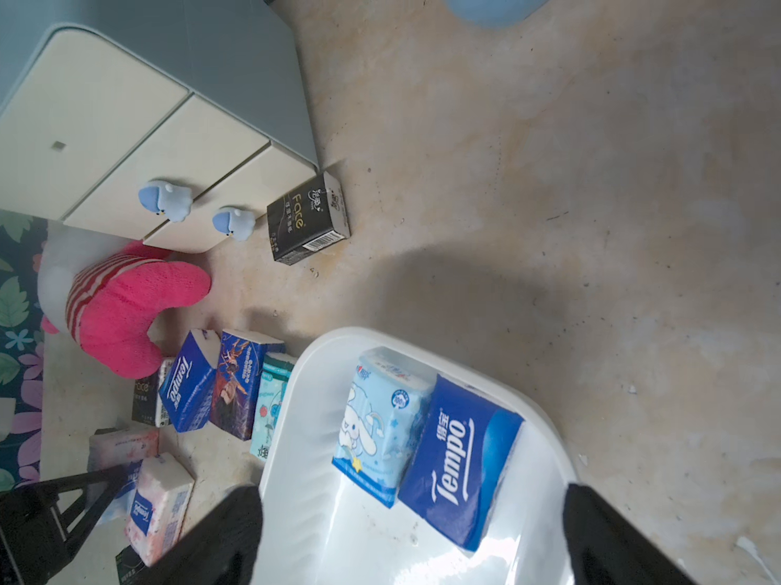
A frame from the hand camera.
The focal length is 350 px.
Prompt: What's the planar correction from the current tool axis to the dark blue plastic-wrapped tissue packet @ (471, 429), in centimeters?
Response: right 3.8, then down 4.8

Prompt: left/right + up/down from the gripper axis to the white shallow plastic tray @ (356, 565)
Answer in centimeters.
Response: left 3.1, then down 17.8

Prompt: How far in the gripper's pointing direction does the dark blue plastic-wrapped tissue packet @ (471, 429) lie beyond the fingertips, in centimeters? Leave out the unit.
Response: 7.6

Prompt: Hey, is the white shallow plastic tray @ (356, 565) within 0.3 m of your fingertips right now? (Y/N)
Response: Y

